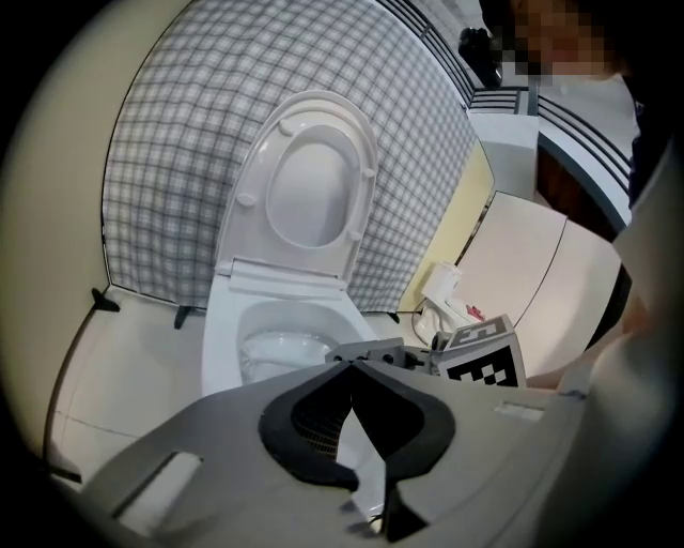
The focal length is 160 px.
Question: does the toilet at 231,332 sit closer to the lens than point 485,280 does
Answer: Yes

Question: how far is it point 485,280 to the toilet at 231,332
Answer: 203.5 centimeters

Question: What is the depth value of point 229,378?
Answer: 16.2 centimeters

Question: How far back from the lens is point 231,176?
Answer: 44.7 centimeters

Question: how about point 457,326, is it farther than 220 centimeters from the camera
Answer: No

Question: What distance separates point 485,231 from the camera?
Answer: 143.9 centimeters

